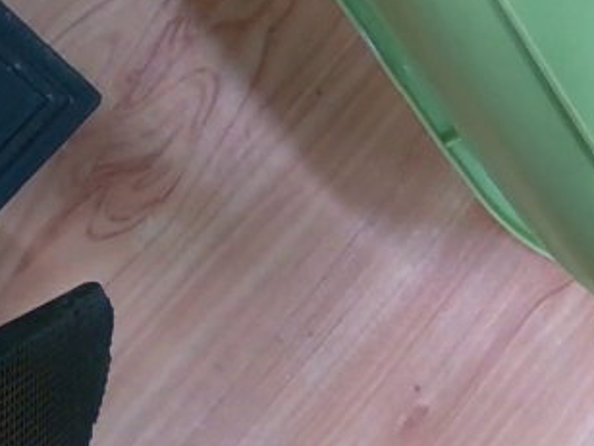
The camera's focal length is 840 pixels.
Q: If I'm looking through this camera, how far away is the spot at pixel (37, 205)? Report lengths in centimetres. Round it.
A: 19 cm
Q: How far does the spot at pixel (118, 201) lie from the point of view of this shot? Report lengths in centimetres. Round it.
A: 19 cm
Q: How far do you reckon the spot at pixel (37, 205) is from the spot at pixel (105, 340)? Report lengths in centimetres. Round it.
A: 5 cm
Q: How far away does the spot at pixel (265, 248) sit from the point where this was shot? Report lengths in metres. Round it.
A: 0.20 m
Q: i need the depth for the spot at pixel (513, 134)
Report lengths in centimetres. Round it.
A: 13 cm
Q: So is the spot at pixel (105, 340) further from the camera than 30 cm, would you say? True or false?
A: false
